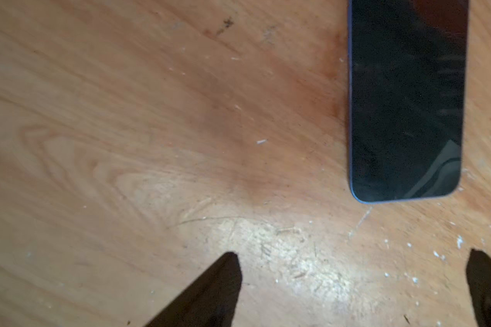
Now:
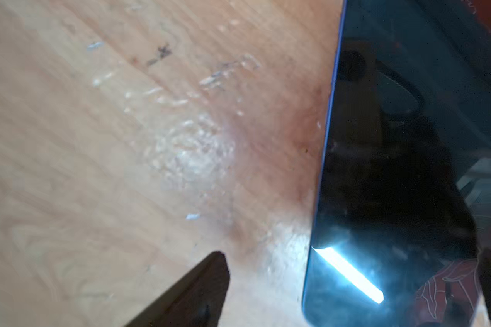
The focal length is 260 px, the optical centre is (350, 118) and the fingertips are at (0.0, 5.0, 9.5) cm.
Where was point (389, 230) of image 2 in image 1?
[399, 120]
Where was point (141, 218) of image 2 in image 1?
[222, 150]
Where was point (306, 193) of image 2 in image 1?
[339, 109]
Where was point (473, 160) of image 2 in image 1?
[441, 63]
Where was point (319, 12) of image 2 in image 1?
out of view
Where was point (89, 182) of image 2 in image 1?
[179, 129]
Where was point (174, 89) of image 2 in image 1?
[238, 49]
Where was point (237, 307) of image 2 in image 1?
[301, 206]
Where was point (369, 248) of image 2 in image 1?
[388, 135]
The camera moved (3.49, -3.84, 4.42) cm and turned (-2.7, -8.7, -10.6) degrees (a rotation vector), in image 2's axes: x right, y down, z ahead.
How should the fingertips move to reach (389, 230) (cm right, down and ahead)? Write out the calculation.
Same point in image 1: (399, 120)
Lens distortion: small
Corrected for the turn = (399, 120) rotated by (2.7, 8.7, 10.6) degrees = (441, 121)
Disparity in y = 121 - 230 = -109 px
Pixels from centre = 121 - 118 = 3 px
Depth = (focal length * move down - pixels from centre * move ahead) / disparity = (260 * (-3.84) - 3 * 4.42) / (-109) = (-998.4 - 13.26) / (-109) = -1011.66 / (-109) = 9.3 cm
Right of the camera: about 1.4 cm
Down from the camera: about 3.7 cm
From the fingertips = (right, down, depth) - fingertips = (1.4, 3.7, 9.3) - (0.0, 5.0, 9.5) = (1.4, -1.3, -0.2) cm
Would closing now pinch that exact spot? maybe
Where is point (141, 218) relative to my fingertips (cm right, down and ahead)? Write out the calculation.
Same point in image 1: (222, 150)
Lens distortion: small
Corrected for the turn = (222, 150) rotated by (2.7, 8.7, 10.6) degrees = (266, 117)
Disparity in x = 266 - 141 = 125 px
Pixels from centre = 266 - 350 = -84 px
Depth = (focal length * move right - pixels from centre * move ahead) / disparity = (260 * 3.49 - (-84) * 4.42) / 125 = (907.4 - (-371.28)) / 125 = 1278.68 / 125 = 10.2 cm
Right of the camera: about -8.2 cm
Down from the camera: about 3.7 cm
From the fingertips = (right, down, depth) - fingertips = (-8.2, 3.7, 10.2) - (0.0, 5.0, 9.5) = (-8.2, -1.3, 0.7) cm
Would closing now pinch that exact spot? no
